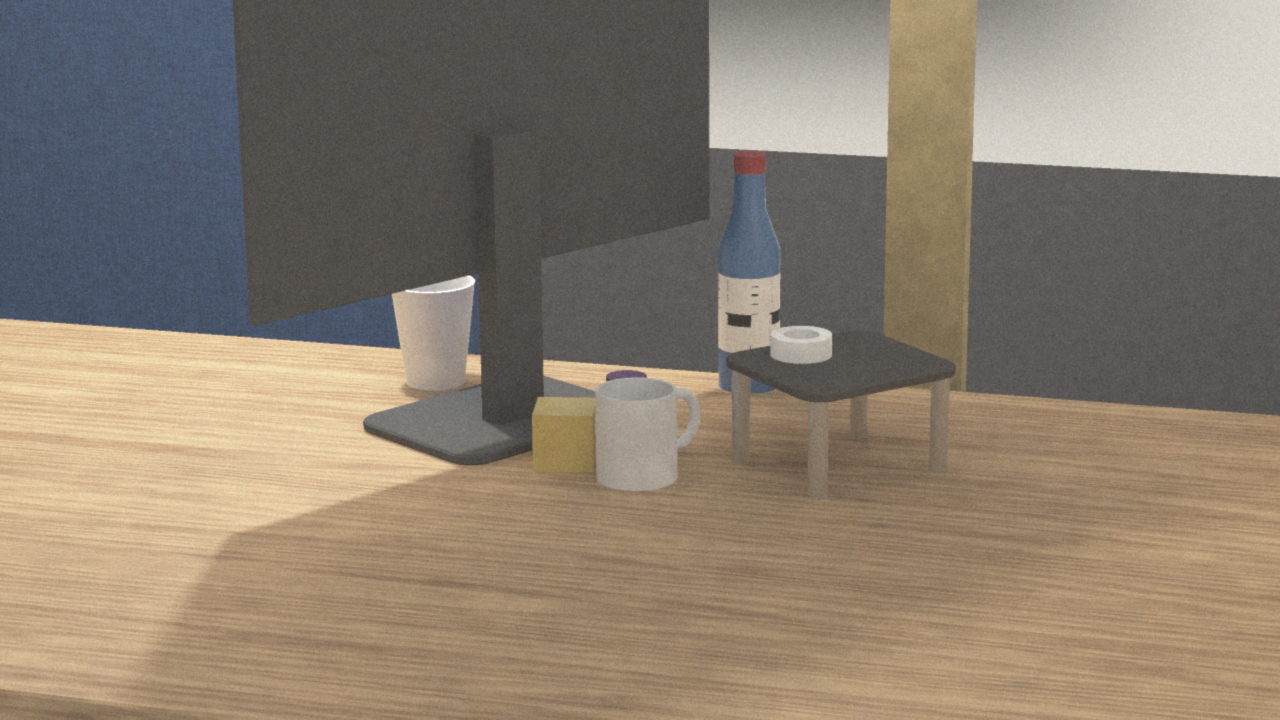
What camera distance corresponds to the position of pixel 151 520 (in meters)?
2.14

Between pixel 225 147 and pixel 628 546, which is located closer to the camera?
pixel 628 546

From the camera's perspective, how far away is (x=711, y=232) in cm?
609.2

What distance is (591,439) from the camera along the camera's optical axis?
223.5cm

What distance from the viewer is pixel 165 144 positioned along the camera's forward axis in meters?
4.17

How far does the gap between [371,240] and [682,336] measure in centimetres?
301.6

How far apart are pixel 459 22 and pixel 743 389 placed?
411mm

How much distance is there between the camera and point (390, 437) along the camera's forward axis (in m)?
2.33

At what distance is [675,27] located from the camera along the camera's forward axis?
2.44m

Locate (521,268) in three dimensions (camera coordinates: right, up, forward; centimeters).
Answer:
(-10.8, 8.4, 232.3)

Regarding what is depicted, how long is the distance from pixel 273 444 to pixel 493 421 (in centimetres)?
20.3

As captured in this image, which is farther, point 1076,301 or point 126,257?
point 1076,301

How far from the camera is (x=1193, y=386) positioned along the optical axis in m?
4.86

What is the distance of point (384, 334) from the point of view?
415.7cm

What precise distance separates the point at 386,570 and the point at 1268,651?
26.89 inches

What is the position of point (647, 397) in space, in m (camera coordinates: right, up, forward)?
(0.007, -0.033, 2.243)

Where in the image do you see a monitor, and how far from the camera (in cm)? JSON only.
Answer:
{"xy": [462, 168], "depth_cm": 228.4}

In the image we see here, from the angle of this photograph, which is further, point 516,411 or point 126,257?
point 126,257
